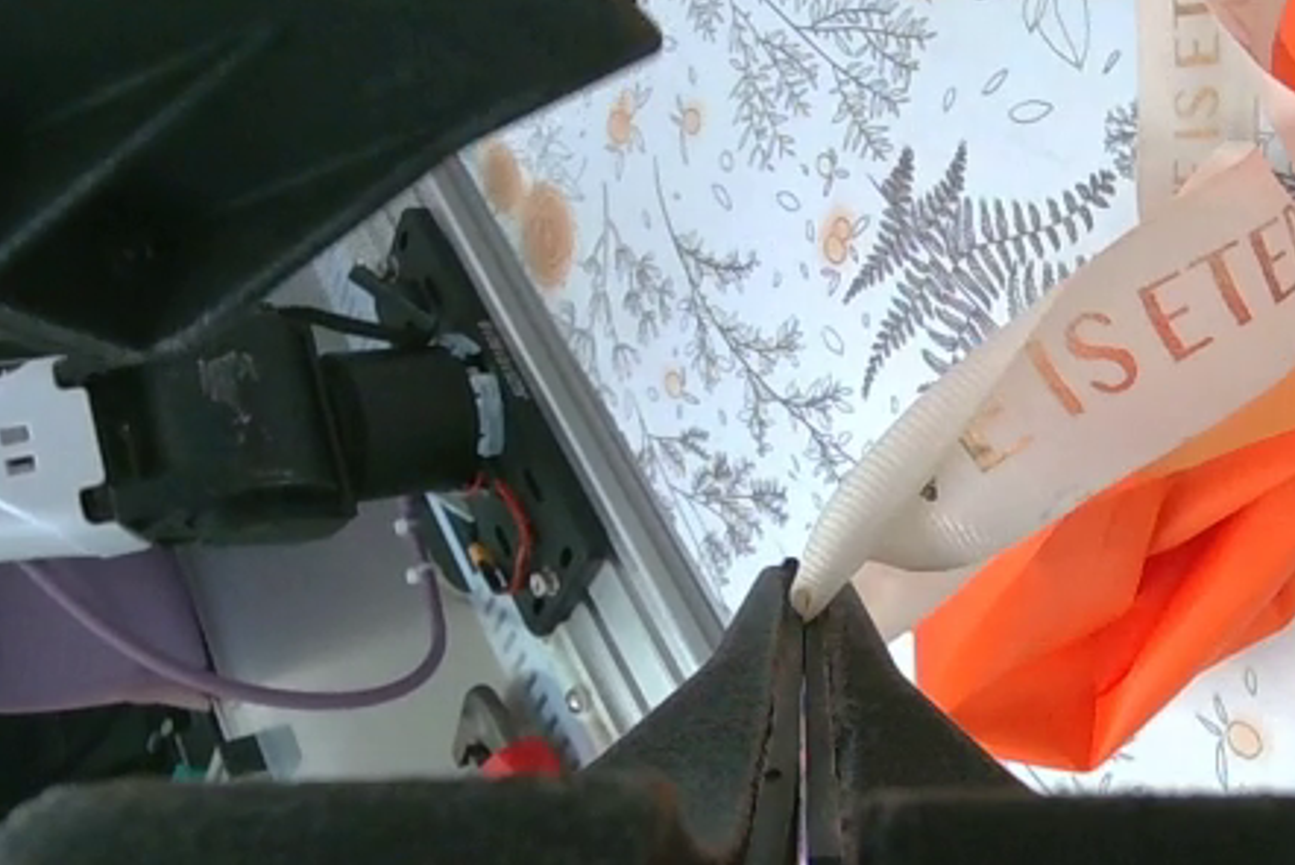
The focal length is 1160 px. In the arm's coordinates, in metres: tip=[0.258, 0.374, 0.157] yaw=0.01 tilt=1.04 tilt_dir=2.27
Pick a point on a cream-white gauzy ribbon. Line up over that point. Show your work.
Cream-white gauzy ribbon: at (1211, 300)
Where the gripper would land: (1064, 536)
Gap right in the image ≈ 0.027 m
Gap up in the image ≈ 0.039 m
Image right, in the arm's axes = (cos(yaw), sin(yaw)) = (cos(0.01), sin(0.01)) = (1.000, 0.010)
Image up, in the arm's axes = (-sin(yaw), cos(yaw)) = (-0.010, 1.000)
Move = gap right × image right + gap up × image up = 0.027 × (1.000, 0.010) + 0.039 × (-0.010, 1.000) = (0.027, 0.039) m
New position = tip + move = (0.258, 0.374) + (0.027, 0.039) = (0.285, 0.413) m
Distance to move = √(0.027² + 0.039²) = 0.047 m
Lined up before the move (within 0.02 m)? 0.047 ≥ 0.02, so no
